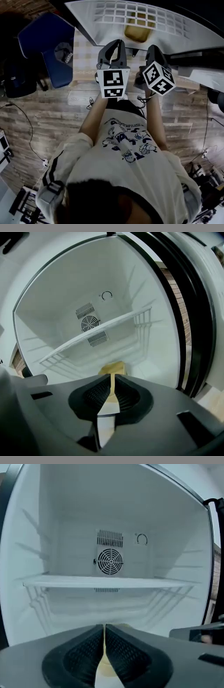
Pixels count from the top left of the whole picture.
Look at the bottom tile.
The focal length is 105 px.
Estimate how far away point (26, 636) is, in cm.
11.6
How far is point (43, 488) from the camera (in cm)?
13.3
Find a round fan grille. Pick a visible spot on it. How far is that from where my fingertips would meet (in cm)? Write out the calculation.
Where the fingertips would meet: at (109, 620), depth: about 11.0 cm
Round fan grille: at (108, 560), depth: about 32.8 cm
Forward = object depth - fingertip depth = 32.8 - 11.0 = 21.8 cm
Right of the fingertips: about 1.1 cm
Down from the fingertips: about -8.8 cm
Distance = sqrt(forward^2 + right^2 + down^2) = sqrt(21.8^2 + 1.1^2 + (-8.8)^2) = 23.5 cm
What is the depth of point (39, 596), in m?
0.19
